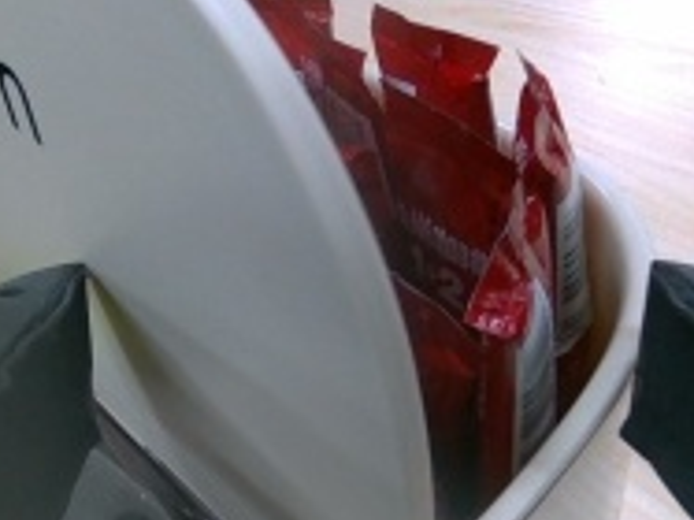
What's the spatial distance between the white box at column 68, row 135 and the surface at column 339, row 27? I get 40 cm.
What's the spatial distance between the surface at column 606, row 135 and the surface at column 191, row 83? I get 31 cm.
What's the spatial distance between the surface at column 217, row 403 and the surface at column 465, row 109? I get 6 cm.
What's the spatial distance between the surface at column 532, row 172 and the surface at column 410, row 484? I get 5 cm.
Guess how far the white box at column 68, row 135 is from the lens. Maybe 7 cm.
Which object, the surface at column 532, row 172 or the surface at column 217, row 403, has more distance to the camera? The surface at column 532, row 172 is farther.
